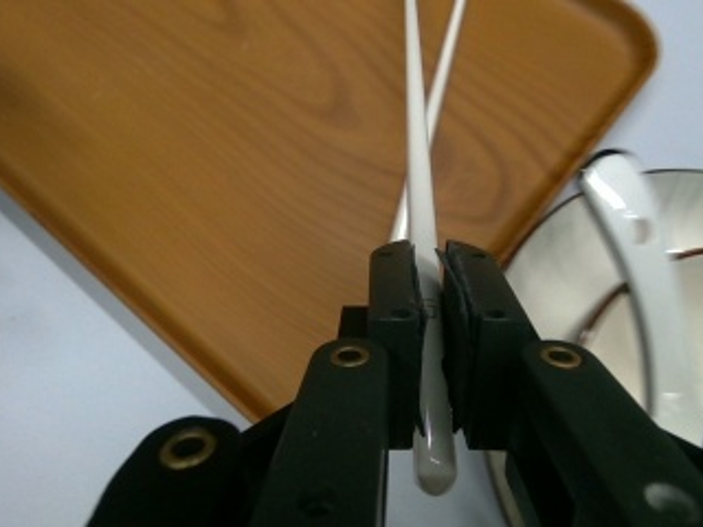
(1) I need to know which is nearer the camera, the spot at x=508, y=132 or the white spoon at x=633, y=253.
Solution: white spoon at x=633, y=253
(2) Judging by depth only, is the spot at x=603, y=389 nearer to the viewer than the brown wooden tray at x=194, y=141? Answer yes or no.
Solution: Yes
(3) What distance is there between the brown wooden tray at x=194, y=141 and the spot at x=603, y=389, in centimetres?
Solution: 19.3
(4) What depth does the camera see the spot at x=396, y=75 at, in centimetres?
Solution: 22.5
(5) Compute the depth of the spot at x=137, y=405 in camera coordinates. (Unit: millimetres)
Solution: 173
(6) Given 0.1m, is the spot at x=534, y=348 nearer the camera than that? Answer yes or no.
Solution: Yes
